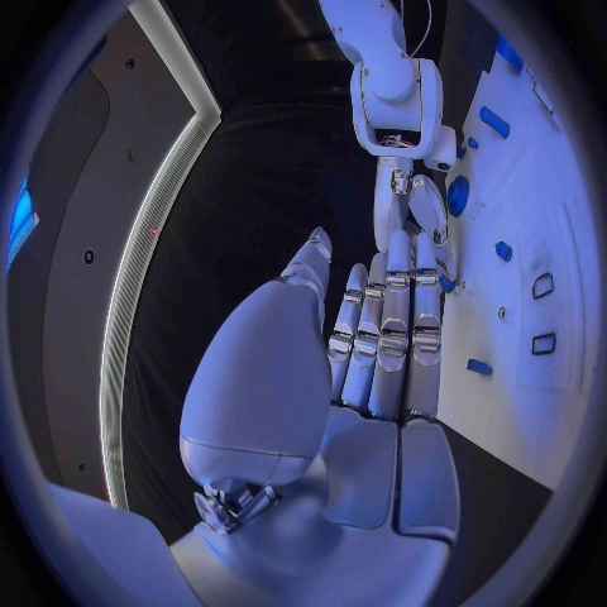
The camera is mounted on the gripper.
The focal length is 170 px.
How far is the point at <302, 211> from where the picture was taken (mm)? 707 mm from the camera.
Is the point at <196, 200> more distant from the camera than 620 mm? Yes.
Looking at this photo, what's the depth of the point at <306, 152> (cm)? The depth is 78.6 cm.
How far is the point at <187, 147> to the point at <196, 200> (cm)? Looks like 60.0 cm.
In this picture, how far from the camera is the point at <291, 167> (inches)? About 30.9 in from the camera.
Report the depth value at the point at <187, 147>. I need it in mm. I'd say 1041 mm.
